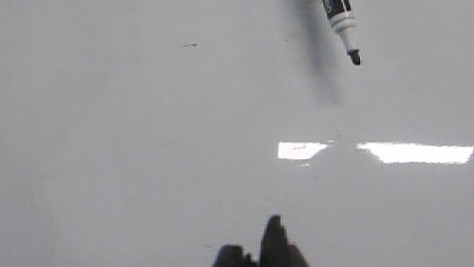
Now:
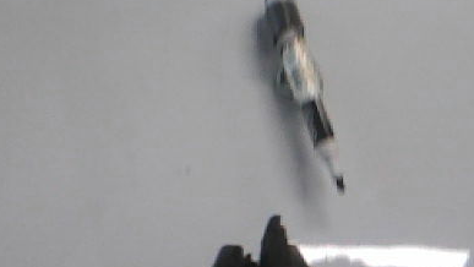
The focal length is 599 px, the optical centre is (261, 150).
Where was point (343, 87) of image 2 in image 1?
out of view
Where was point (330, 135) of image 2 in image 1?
[346, 9]
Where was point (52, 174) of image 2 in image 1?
[54, 50]
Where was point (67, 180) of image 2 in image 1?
[71, 57]
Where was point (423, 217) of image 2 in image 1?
[439, 95]
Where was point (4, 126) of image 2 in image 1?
[1, 0]
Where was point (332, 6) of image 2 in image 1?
out of view
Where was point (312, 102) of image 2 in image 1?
out of view
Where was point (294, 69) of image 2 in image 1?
out of view
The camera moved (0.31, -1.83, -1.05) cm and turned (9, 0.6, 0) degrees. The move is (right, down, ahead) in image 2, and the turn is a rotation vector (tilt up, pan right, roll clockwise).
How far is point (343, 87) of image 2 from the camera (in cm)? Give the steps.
Same point in image 1: out of view, so can't triangulate
Depth ≈ 41.3 cm
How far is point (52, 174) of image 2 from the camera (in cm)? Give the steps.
Same point in image 1: (54, 50)
Lens distortion: small
Corrected for the turn = (54, 50) rotated by (-9, -0.6, 0) degrees = (50, 145)
Parallax in y = 145 - 174 = -29 px
Pixels from centre = 145 - 150 = -5 px
Depth = (focal length · move down - pixels from centre · move ahead) / parallax = (599 · (-1.83) - (-5) · (-1.05)) / (-29) = (-1096.17 - 5.25) / (-29) = -1101.42 / (-29) = 38.0 cm
